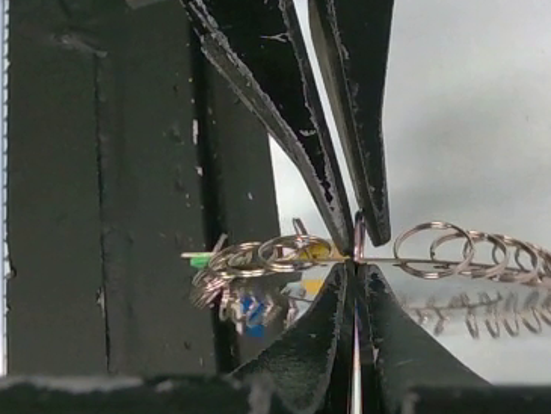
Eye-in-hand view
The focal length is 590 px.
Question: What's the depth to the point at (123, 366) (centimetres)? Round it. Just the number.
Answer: 33

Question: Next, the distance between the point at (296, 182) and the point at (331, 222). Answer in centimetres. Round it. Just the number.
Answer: 18

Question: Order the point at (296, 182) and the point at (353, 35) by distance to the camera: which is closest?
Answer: point at (353, 35)

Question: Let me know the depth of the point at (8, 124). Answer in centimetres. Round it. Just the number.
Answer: 39

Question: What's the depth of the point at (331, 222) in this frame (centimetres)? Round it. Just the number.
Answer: 16

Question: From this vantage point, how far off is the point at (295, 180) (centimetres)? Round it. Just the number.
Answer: 34

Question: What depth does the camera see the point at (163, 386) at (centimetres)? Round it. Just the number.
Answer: 4

